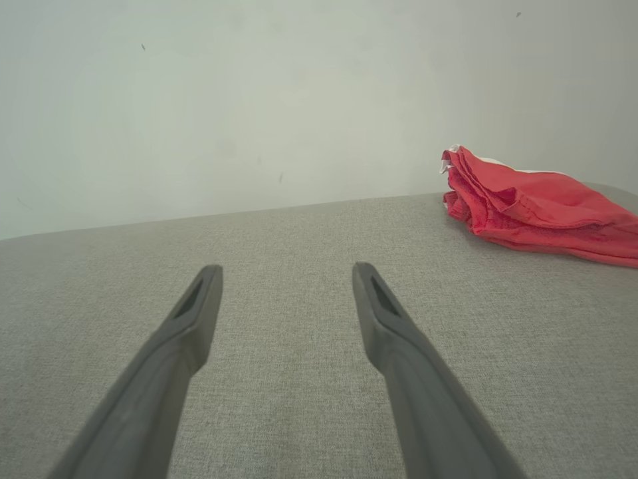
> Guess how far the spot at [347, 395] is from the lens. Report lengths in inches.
7.3 in
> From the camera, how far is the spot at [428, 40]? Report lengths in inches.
19.6 in
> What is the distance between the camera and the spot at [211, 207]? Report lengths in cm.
63.0 cm
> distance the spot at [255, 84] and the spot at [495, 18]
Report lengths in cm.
36.6 cm
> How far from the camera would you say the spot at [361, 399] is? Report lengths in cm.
18.2 cm
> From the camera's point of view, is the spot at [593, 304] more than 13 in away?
Nope
